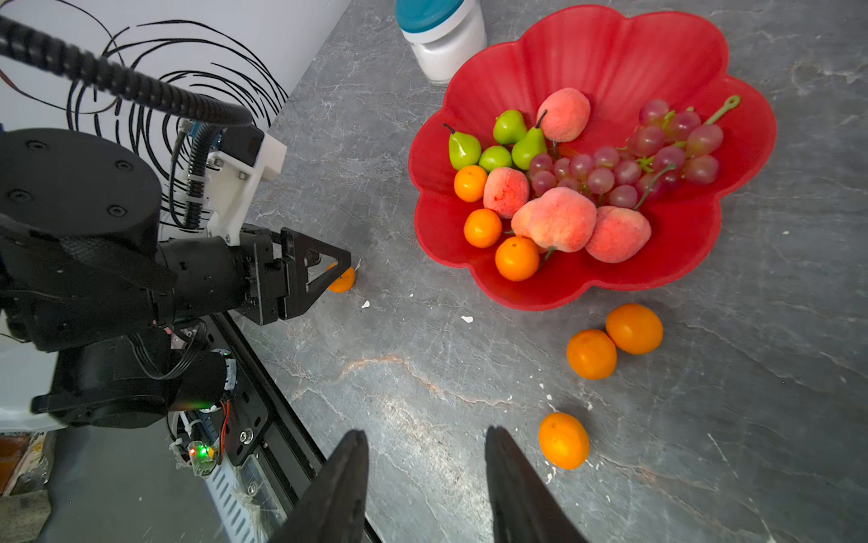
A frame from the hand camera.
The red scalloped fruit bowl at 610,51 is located thirty-two centimetres from the end effector's fingertips.
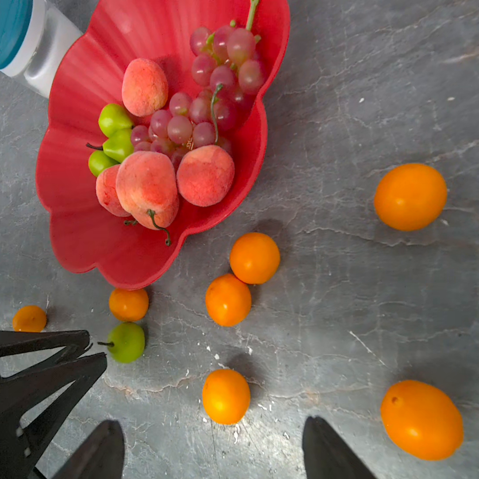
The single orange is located ten centimetres from the end effector's fingertips.
